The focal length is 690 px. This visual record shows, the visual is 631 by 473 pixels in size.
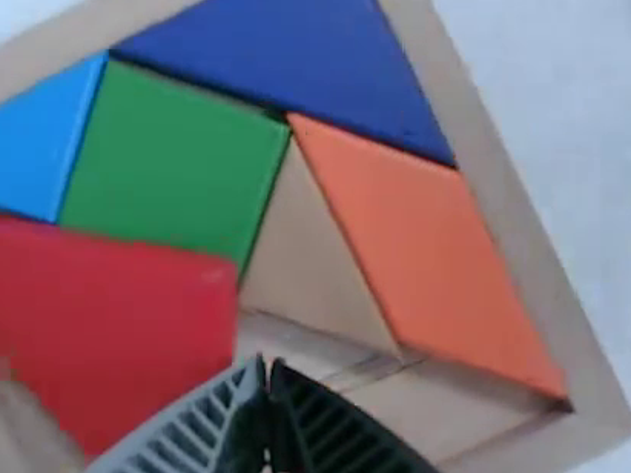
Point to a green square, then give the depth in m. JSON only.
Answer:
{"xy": [171, 166], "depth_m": 0.128}

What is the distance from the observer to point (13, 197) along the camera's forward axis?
0.414 feet

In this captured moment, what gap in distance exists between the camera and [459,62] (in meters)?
0.131

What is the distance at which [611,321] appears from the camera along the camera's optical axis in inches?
5.45

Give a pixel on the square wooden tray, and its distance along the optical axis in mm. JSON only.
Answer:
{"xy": [501, 197], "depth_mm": 131}

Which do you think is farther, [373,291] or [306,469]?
[373,291]

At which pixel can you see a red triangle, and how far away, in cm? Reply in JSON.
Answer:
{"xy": [99, 327], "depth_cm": 12.9}

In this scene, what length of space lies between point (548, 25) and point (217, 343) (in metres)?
0.088

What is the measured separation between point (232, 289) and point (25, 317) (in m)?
0.039

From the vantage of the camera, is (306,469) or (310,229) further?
(310,229)

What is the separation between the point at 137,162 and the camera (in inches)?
5.01

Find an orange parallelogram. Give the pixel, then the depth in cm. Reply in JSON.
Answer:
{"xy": [429, 251], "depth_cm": 13.0}

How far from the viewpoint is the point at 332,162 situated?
12.9cm

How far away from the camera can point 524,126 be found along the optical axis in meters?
0.137

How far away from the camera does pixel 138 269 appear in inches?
5.02

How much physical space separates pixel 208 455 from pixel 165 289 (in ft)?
0.126

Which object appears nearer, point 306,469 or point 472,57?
point 306,469

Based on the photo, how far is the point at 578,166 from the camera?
13.8 centimetres

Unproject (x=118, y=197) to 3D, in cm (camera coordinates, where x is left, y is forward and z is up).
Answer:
(3.6, 12.7, 0.7)

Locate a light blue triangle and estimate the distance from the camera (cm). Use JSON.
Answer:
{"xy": [6, 151], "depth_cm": 12.6}

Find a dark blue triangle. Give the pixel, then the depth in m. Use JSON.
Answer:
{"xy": [292, 36], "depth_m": 0.128}

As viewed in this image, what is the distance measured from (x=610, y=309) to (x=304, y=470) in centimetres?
7.4

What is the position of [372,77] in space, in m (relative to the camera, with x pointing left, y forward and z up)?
(-0.010, 0.129, 0.029)
